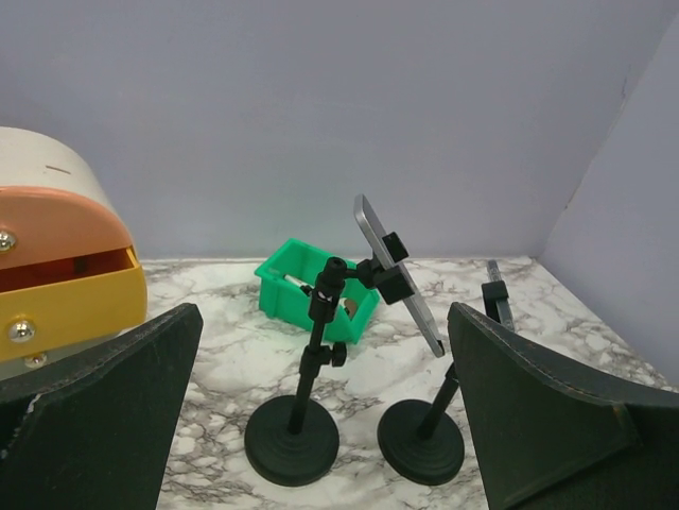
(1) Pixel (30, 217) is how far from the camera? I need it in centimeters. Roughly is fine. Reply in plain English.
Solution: 38 cm, roughly.
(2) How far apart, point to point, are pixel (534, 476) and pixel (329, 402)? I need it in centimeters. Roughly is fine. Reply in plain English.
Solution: They're about 49 cm apart.
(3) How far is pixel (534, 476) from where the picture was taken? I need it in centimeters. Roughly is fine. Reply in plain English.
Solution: Close to 9 cm.
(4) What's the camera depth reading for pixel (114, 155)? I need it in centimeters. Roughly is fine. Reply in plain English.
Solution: 61 cm or so.
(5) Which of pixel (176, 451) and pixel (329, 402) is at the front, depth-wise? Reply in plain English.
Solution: Pretty sure it's pixel (176, 451).
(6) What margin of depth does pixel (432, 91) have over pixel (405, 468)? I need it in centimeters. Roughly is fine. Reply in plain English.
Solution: Just about 21 cm.
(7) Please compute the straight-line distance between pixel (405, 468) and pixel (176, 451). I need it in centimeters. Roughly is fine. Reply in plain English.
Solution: Close to 26 cm.
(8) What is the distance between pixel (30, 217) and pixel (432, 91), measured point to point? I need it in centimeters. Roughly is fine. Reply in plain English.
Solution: ~59 cm
